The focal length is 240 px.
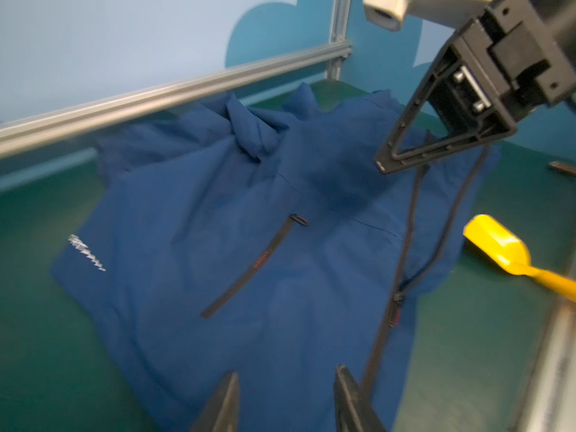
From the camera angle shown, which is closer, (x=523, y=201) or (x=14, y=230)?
(x=14, y=230)

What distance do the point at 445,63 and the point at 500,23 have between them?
29 mm

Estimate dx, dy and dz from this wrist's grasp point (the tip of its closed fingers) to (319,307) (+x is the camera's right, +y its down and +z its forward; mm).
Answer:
(35, 32, 158)

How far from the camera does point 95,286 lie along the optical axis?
0.907 ft

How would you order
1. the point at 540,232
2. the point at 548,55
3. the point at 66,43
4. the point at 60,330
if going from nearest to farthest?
1. the point at 548,55
2. the point at 60,330
3. the point at 540,232
4. the point at 66,43

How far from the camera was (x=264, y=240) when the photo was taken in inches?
12.28

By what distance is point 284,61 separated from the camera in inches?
26.48

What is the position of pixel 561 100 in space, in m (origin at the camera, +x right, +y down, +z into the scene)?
(0.160, -0.063, 0.150)

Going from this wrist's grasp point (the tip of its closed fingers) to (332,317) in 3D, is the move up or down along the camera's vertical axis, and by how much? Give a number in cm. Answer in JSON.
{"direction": "down", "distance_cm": 4.0}

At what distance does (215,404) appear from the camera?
6.8 centimetres

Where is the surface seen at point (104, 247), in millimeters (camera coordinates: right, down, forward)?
(-229, 37, 297)

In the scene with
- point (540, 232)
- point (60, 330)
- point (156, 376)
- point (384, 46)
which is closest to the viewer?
point (156, 376)

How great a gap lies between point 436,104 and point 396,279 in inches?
6.69

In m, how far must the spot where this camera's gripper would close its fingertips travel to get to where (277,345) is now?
0.14

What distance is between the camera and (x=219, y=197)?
0.35 m

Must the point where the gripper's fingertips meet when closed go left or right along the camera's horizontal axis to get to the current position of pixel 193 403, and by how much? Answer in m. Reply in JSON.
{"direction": "left", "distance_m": 0.080}

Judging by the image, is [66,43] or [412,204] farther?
[66,43]

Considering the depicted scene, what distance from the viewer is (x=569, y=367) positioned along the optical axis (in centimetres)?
24.5

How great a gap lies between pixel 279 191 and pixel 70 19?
419 mm

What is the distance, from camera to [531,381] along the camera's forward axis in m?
0.24

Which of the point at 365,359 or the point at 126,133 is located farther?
the point at 126,133

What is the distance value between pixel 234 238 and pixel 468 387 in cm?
29.6

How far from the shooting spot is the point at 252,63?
62.8 cm

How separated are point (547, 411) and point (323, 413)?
0.723 ft

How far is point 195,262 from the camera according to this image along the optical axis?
28.5cm

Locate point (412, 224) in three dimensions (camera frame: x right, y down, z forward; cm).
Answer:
(16.6, 1.3, 32.4)

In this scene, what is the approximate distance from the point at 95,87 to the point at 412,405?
658mm
